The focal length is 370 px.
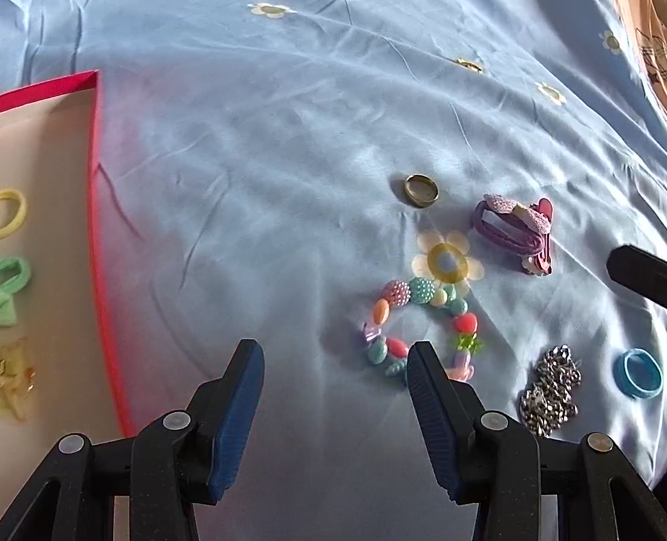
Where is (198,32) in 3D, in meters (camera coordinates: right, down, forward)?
(-0.119, -0.209, 0.264)

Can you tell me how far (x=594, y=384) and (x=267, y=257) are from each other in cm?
19.5

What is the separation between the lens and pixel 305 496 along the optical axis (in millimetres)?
127

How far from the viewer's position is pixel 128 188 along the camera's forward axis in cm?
18.9

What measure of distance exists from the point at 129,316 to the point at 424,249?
157 millimetres

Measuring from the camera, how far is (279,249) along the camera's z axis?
0.186 meters

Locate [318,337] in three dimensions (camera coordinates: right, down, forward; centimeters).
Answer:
(-0.7, 3.0, 16.5)

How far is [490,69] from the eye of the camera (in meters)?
0.343

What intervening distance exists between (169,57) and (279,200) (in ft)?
0.548

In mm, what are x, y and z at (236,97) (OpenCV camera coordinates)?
(-69, -123, 239)

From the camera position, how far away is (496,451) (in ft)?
0.222

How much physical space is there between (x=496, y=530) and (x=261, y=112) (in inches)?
10.06

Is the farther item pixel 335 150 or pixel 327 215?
pixel 335 150

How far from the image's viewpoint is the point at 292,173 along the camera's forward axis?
21.5cm

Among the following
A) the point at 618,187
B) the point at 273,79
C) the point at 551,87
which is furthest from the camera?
the point at 551,87

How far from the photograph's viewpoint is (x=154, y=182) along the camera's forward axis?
19.6 centimetres

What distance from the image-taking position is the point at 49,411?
11.9 cm

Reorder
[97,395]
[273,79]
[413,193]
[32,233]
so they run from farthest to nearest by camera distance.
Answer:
[273,79] → [413,193] → [32,233] → [97,395]

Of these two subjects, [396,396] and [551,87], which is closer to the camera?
[396,396]

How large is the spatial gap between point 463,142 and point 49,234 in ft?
0.924

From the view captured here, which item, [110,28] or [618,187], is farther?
[618,187]

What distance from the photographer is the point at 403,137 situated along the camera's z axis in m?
0.247

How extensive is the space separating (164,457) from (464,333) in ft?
0.493
